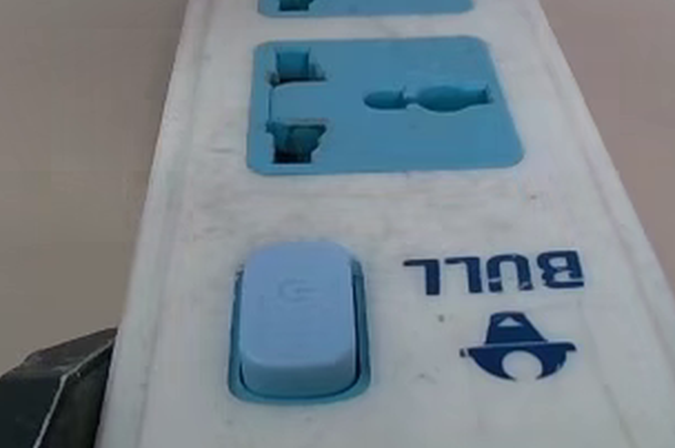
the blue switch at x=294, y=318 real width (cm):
1.1
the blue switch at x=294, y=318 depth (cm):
7.7
